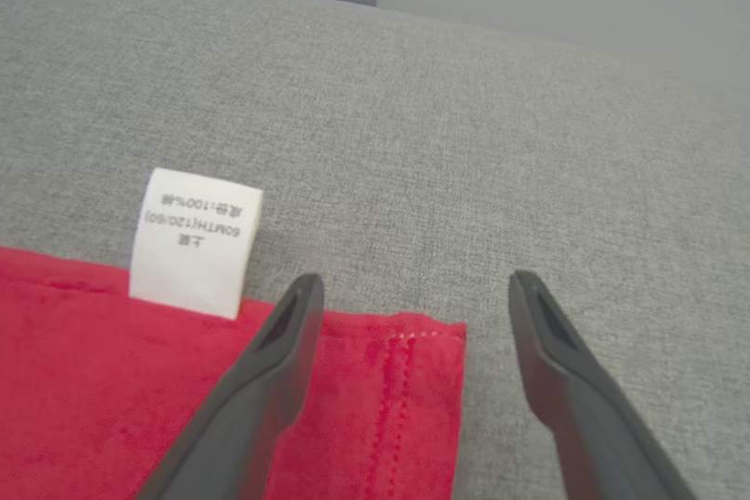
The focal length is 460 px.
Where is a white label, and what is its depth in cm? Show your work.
Position in the image: (195, 241)
Edges: (179, 307), (208, 177)
Apparent size = √((208 − 179)² + (307 − 177)²) = 133 px
Physical size ≈ 3.1 cm
Distance = focal length × physical size ÷ apparent size = 460 × 3.1 ÷ 133 = 10.7 cm
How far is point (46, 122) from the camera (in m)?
0.145
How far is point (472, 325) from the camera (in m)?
0.122
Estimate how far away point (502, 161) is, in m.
0.165
